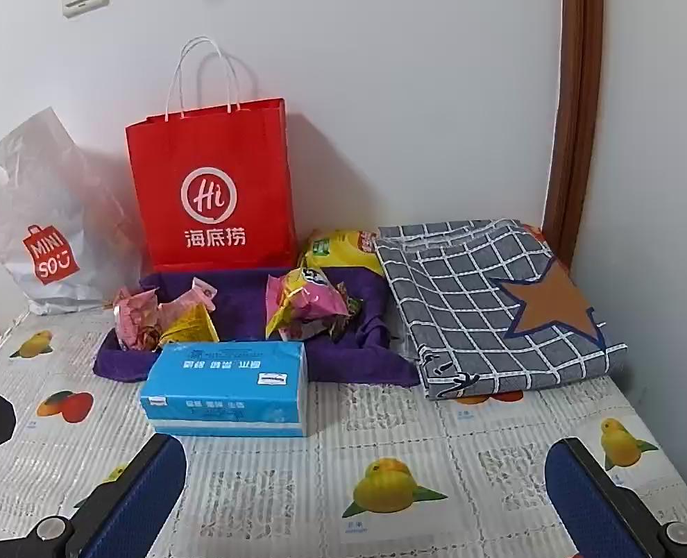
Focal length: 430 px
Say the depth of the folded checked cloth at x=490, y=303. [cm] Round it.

54 cm

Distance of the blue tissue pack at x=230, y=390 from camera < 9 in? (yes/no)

no

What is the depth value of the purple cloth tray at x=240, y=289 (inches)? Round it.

25 in

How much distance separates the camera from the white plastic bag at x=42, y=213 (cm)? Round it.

51 cm

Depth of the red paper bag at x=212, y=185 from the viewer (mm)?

571 mm

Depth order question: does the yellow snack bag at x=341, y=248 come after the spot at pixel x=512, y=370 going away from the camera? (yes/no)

yes

